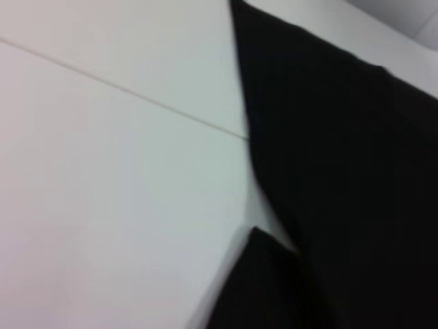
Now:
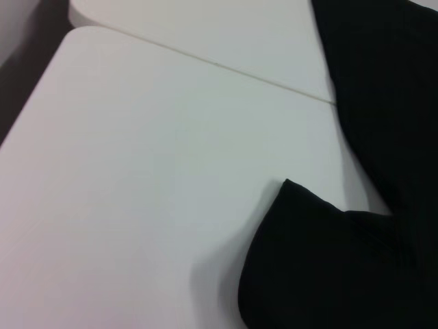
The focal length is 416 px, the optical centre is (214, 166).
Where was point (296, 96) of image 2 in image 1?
[209, 129]
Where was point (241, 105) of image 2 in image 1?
[150, 135]
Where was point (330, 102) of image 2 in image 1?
[243, 137]
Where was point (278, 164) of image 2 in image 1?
[182, 198]
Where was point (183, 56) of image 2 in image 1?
[93, 80]
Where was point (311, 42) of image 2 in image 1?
[230, 76]
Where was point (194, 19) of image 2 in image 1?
[111, 42]
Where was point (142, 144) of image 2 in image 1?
[32, 173]
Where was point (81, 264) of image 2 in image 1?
out of view
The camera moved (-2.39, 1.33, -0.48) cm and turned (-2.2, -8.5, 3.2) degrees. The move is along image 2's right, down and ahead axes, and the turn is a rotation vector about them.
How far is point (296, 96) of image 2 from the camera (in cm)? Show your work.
In image 1: (209, 129)
Lens distortion: small
With the camera's turn undone = (209, 129) rotated by (2.2, 8.5, -3.2) degrees = (269, 111)
Shift in x = 269 − 296 = -27 px
Pixels from centre = 269 − 214 = 55 px
Depth = (focal length × move right − pixels from centre × move ahead) / shift = (416 × (-2.39) − 55 × (-0.48)) / (-27) = (-994.24 − (-26.4)) / (-27) = -967.84 / (-27) = 35.8 cm
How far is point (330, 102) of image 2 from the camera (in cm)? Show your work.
In image 1: (243, 137)
Lens distortion: small
With the camera's turn undone = (243, 137) rotated by (2.2, 8.5, -3.2) degrees = (304, 117)
Shift in x = 304 − 330 = -26 px
Pixels from centre = 304 − 214 = 90 px
Depth = (focal length × move right − pixels from centre × move ahead) / shift = (416 × (-2.39) − 90 × (-0.48)) / (-26) = (-994.24 − (-43.2)) / (-26) = -951.04 / (-26) = 36.6 cm
